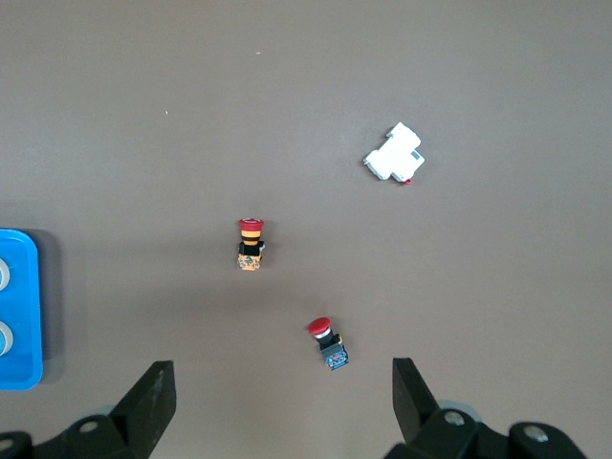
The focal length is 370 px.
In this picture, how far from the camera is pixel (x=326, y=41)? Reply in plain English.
The estimated depth of pixel (x=326, y=41) from the camera is 55.4 centimetres.
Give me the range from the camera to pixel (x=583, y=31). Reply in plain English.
Along the camera's viewing axis, pixel (x=583, y=31) is 54.9 centimetres out.
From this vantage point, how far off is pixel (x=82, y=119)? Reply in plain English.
Measured from the camera, pixel (x=82, y=119) is 56.9 centimetres away.
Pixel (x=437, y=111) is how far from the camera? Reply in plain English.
The estimated depth of pixel (x=437, y=111) from the camera is 56.6 centimetres.
